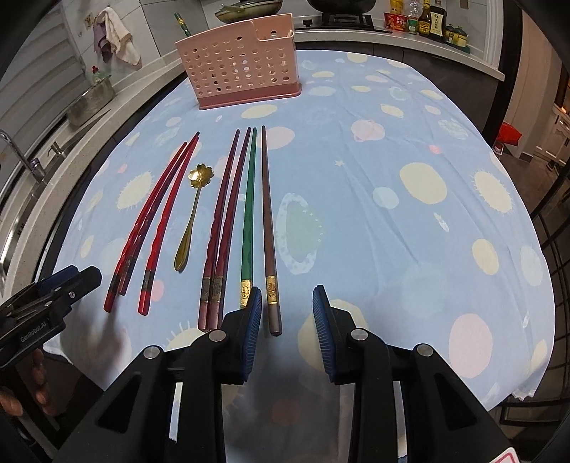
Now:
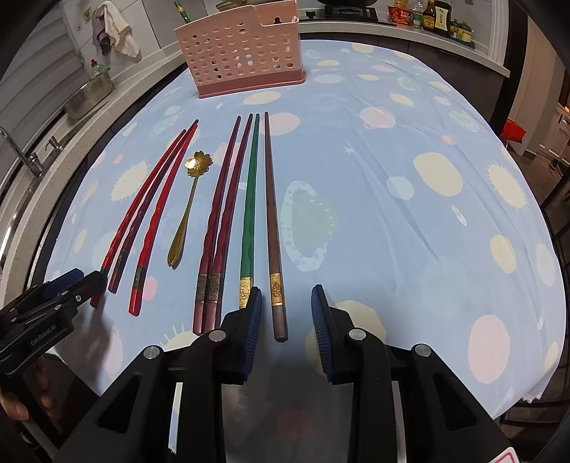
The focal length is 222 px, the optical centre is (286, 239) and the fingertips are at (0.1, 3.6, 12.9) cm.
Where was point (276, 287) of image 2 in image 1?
[272, 288]
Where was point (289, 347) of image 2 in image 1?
[284, 343]
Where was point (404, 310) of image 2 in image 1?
[385, 309]
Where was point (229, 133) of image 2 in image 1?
[229, 146]
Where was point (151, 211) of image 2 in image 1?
[157, 220]
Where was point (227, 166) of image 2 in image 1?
[227, 179]
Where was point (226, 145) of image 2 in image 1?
[226, 158]
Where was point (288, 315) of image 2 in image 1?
[281, 312]
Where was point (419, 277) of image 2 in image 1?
[400, 280]
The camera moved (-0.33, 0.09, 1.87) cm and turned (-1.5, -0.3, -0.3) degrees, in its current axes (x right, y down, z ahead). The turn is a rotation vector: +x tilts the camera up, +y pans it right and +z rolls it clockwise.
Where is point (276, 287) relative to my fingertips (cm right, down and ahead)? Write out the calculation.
Match in image 1: (272, 288)
Lens distortion: small
With the camera's turn undone = (272, 288) rotated by (1.5, 0.3, 0.3) degrees = (273, 282)
Parallax in y = 282 - 287 = -5 px, too small to triangulate
Depth by eye: about 12.9 cm
Right of the camera = (x - centre x) * depth / focal length = (276 - 286) * 12.9 / 222 = -0.6 cm
Down from the camera = (y - centre y) * depth / focal length = (287 - 239) * 12.9 / 222 = 2.8 cm
From the fingertips = (right, down, depth) - fingertips = (-0.6, 2.8, 12.9) - (0.1, 3.6, 12.9) = (-0.7, -0.8, 0.0) cm
Between the fingers? yes
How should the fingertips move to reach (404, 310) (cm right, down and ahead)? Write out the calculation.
Match in image 1: (385, 309)
Lens distortion: too large to triangulate
Depth by eye: about 11.1 cm
Right of the camera: about 6.9 cm
Down from the camera: about 4.1 cm
From the fingertips = (right, down, depth) - fingertips = (6.9, 4.1, 11.1) - (0.1, 3.6, 12.9) = (6.8, 0.5, -1.8) cm
Between the fingers? no
